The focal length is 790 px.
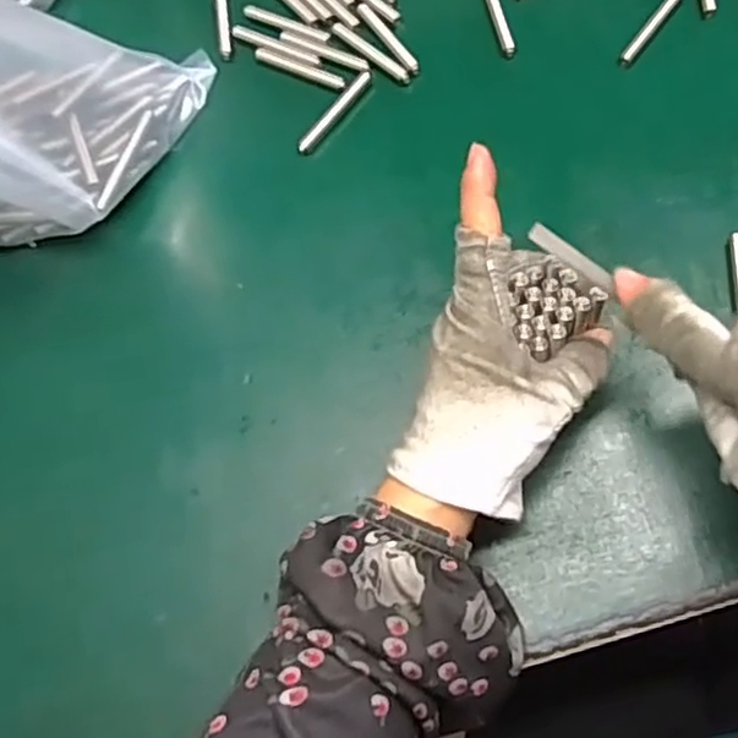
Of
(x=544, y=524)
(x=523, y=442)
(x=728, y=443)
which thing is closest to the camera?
(x=728, y=443)

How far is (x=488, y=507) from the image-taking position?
312mm

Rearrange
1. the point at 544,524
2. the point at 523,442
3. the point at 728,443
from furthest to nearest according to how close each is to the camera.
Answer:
the point at 544,524 > the point at 523,442 > the point at 728,443

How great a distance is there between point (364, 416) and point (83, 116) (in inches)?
8.81

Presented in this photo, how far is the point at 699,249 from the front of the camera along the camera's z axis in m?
0.364

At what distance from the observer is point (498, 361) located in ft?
1.005

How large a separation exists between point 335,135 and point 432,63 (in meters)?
0.069

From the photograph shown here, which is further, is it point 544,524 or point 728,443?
point 544,524

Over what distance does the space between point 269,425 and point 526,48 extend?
0.251 m

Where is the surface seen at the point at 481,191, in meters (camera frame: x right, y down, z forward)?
(0.048, -0.073, 0.314)

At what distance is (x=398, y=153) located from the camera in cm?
42.8

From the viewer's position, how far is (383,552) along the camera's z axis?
0.994 ft

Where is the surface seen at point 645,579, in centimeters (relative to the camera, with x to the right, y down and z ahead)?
(12.0, 8.9, 32.7)

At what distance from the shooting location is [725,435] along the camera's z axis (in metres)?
0.256

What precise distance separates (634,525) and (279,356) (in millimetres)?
190

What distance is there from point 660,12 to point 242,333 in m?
0.289

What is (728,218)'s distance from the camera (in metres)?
0.367

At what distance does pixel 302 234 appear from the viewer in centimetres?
42.9

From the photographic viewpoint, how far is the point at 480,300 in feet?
1.008

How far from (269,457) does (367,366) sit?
0.062 meters

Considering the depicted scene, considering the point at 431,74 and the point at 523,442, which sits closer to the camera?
the point at 523,442

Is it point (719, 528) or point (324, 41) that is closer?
point (719, 528)

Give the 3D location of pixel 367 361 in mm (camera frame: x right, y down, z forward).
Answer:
(3, -5, 397)
